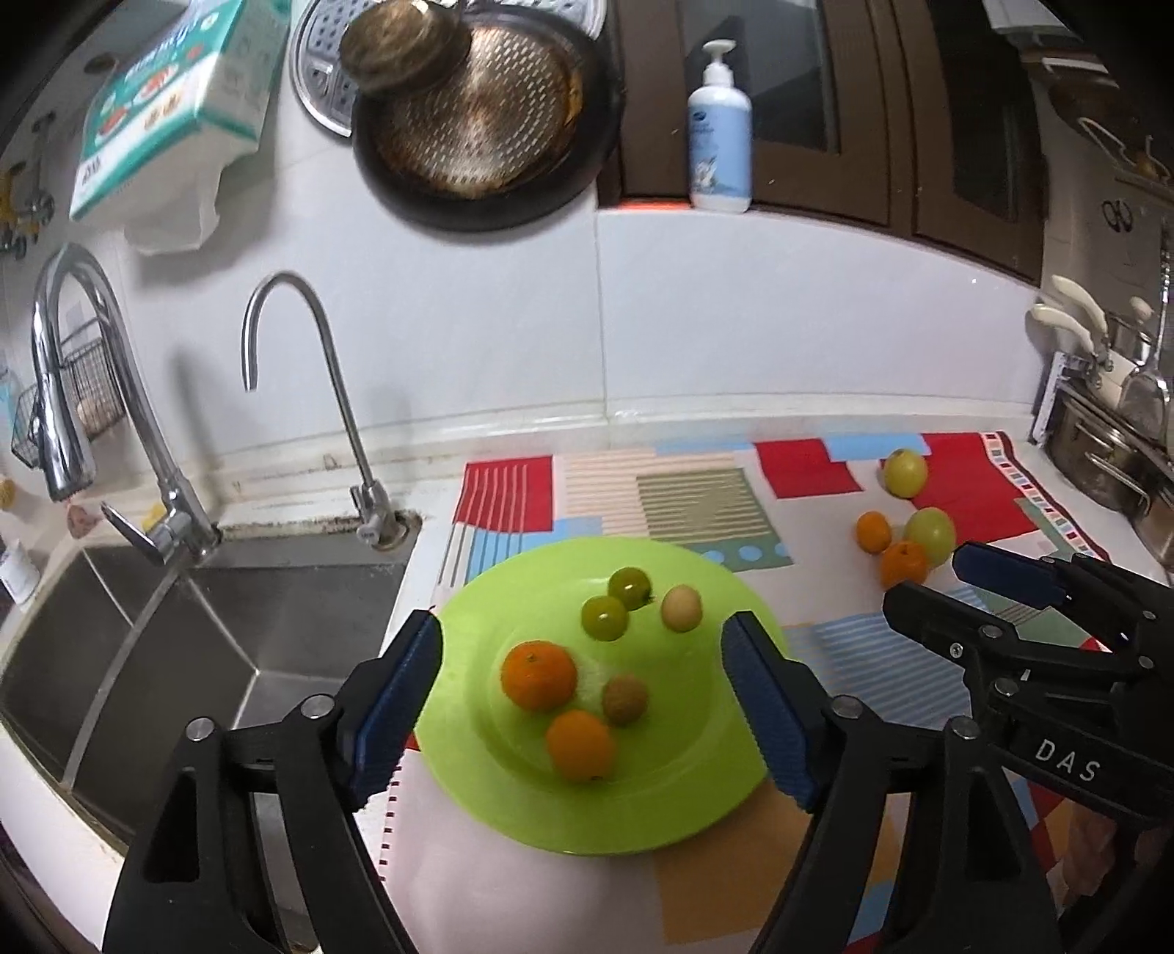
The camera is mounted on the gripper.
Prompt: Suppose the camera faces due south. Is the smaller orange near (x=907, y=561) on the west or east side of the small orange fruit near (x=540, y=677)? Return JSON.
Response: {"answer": "west"}

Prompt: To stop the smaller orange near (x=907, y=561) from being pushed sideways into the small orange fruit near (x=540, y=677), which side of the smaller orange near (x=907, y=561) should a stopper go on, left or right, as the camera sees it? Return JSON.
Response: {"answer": "left"}

